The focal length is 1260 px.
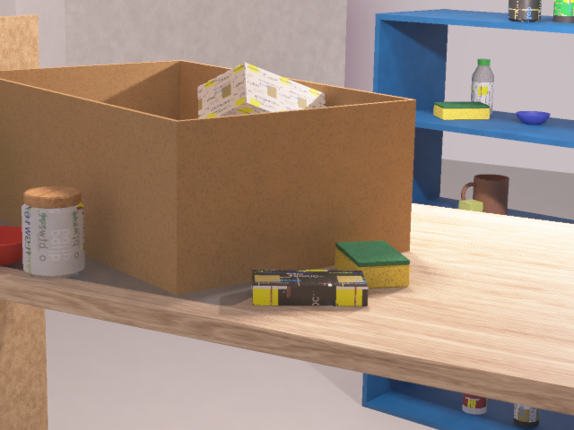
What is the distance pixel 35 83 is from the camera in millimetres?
2053

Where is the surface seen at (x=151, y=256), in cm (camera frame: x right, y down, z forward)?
(-17.4, 5.4, 161.2)

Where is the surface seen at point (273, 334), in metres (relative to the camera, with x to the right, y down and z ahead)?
(-0.015, 0.138, 1.445)

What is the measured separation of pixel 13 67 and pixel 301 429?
1.095 meters

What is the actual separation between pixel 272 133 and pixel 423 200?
1.561 meters

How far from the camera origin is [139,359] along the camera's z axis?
338.8cm

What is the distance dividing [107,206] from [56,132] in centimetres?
16.1

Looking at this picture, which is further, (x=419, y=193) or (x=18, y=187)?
(x=419, y=193)

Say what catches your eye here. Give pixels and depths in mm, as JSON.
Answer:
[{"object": "jar", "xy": [53, 232], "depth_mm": 1616}]

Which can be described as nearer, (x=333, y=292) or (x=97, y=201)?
(x=333, y=292)

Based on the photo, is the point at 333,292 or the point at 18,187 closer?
the point at 333,292

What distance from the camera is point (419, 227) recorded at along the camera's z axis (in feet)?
6.426

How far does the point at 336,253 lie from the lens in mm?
1704

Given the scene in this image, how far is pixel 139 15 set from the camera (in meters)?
5.846

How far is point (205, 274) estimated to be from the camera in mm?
1596

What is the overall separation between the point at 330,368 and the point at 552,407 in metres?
2.071

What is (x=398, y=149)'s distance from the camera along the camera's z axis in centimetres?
176.3

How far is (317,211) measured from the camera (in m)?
1.692
